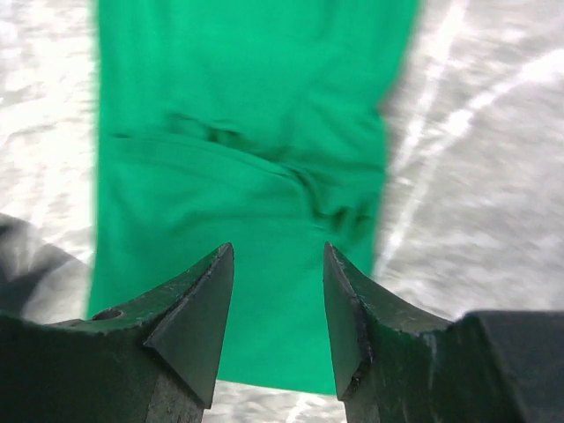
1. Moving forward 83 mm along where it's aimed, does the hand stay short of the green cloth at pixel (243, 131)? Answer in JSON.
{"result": true}
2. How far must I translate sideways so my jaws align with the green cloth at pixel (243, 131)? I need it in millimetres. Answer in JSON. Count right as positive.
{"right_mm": -31}
